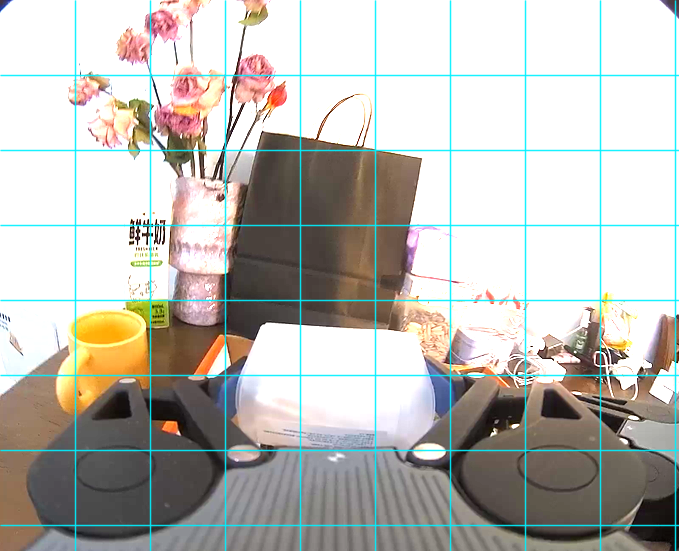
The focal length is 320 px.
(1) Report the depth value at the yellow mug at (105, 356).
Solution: 236 mm
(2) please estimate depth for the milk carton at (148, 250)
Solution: 407 mm
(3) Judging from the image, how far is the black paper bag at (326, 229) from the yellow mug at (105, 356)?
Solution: 343 mm
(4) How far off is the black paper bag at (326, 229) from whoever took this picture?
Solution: 468 mm
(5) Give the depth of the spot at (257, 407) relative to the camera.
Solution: 109 mm
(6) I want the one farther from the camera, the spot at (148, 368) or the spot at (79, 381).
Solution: the spot at (148, 368)
